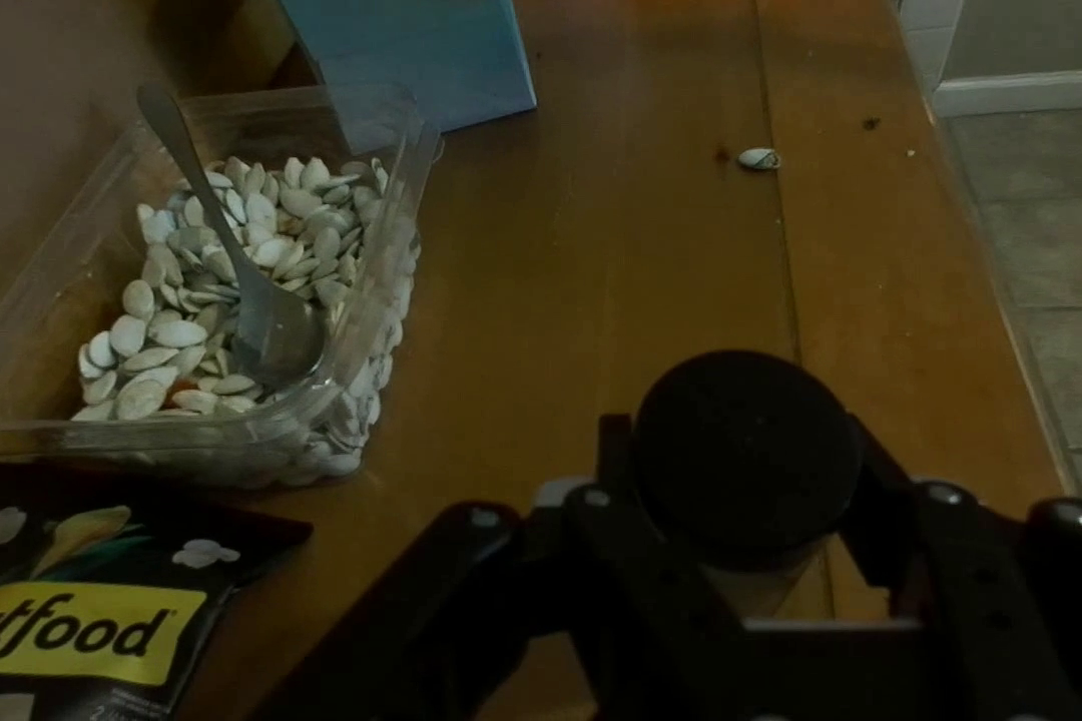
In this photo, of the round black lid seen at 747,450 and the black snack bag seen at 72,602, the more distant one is the black snack bag.
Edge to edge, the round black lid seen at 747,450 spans 4.3 centimetres.
